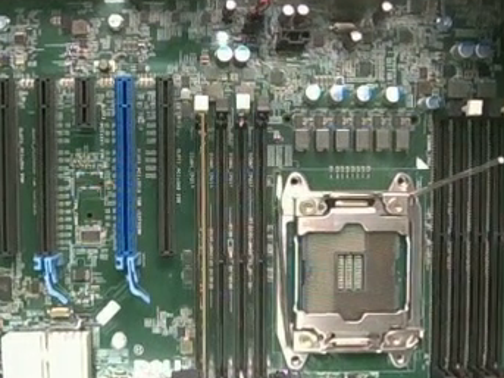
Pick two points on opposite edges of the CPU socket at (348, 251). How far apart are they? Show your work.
Actual span ≈ 8.4 cm
Endpoints: (348, 191), (348, 352)
Span in pixels = 352 − 191 = 161 px
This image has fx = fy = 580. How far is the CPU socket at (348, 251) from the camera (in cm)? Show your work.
Depth = focal length × actual span / span in pixels = 580 × 8.4 / 161 = 30.3 cm
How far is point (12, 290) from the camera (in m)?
0.303
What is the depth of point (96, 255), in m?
0.303
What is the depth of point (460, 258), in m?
0.305
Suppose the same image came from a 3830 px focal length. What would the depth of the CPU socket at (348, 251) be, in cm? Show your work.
Depth = focal length × actual span / span in pixels = 3830 × 8.4 / 161 = 199.8 cm
